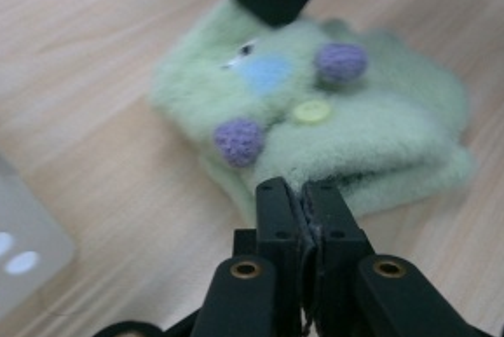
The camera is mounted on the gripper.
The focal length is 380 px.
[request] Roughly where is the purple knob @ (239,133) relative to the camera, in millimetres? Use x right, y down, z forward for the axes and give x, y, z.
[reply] -7, -15, 120
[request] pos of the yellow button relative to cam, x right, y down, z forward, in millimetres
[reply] 17, -24, 126
